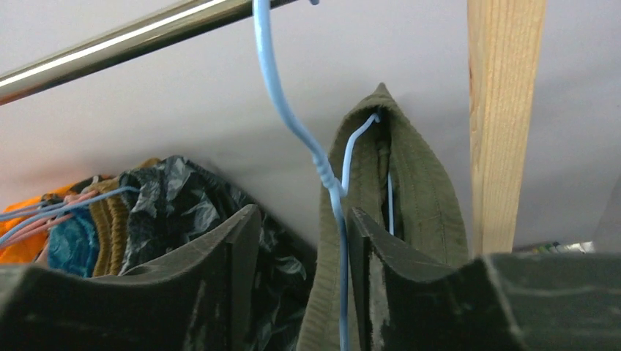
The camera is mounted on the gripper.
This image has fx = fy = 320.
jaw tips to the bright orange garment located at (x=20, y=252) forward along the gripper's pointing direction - 8.2 centimeters
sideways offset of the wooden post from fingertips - Right: 5.0 centimeters
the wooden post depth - 7.4 centimeters
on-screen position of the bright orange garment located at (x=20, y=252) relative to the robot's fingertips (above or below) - Below
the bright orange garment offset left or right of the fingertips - Left: 33.8 centimeters
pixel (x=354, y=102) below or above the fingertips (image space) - Above
